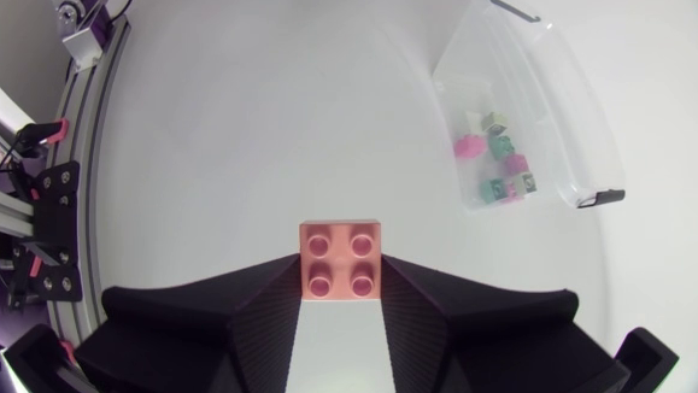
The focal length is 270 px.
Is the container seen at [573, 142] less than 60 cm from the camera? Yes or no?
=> Yes
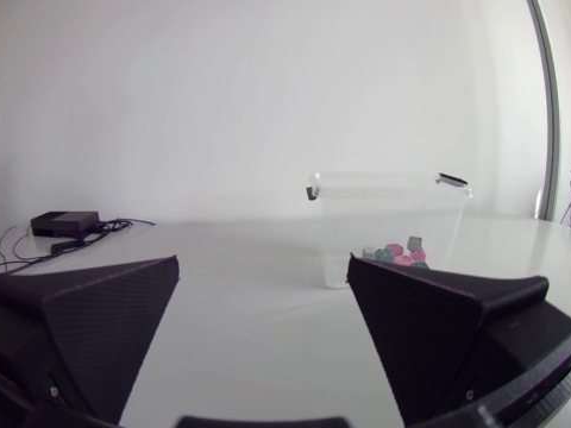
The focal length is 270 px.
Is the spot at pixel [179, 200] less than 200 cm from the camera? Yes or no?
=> Yes
